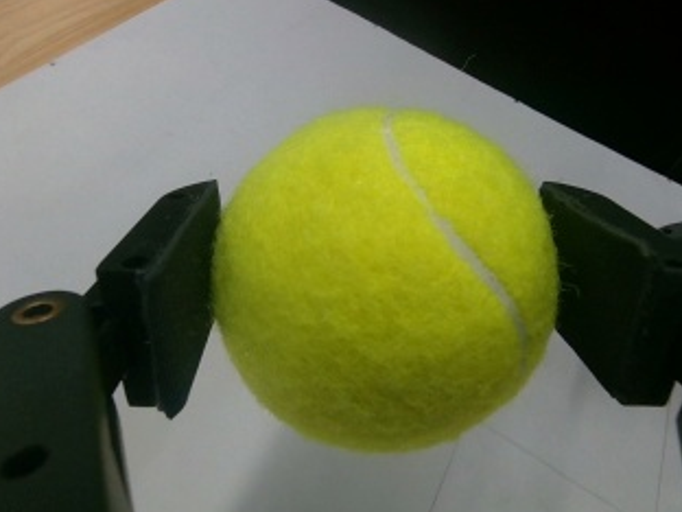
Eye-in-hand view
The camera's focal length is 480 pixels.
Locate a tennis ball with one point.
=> <385, 278>
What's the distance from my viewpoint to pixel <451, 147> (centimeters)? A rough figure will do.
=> 9 cm
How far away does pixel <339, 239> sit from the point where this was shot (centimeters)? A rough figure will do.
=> 8 cm
